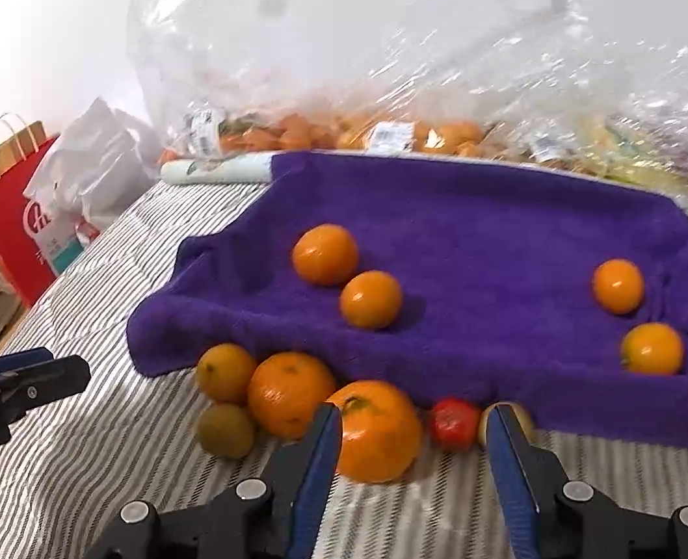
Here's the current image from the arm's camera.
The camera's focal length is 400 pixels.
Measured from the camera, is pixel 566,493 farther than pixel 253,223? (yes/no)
no
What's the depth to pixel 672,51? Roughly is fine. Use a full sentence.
From the viewpoint of this photo, pixel 672,51 is 24 cm away.
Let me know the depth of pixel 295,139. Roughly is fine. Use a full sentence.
The estimated depth of pixel 295,139 from the camera is 44 cm.
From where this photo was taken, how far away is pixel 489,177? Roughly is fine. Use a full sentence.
The picture puts pixel 489,177 at a depth of 31 cm.
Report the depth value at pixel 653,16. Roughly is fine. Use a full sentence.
The distance from the camera to pixel 653,16 comes out to 28 cm.
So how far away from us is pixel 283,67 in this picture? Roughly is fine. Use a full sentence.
The distance from the camera to pixel 283,67 is 44 cm.
